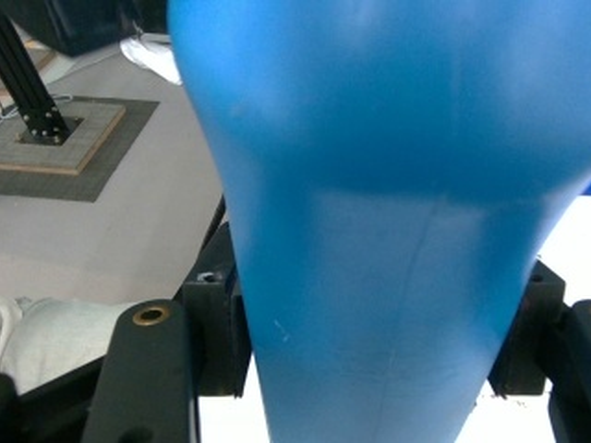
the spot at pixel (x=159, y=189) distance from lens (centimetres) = 136
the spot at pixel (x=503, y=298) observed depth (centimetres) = 6
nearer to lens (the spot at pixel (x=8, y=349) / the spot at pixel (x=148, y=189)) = spot at pixel (x=8, y=349)
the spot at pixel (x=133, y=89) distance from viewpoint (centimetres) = 180
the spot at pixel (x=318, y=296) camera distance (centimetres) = 6
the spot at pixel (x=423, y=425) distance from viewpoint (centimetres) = 8
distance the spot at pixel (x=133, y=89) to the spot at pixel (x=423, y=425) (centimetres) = 197
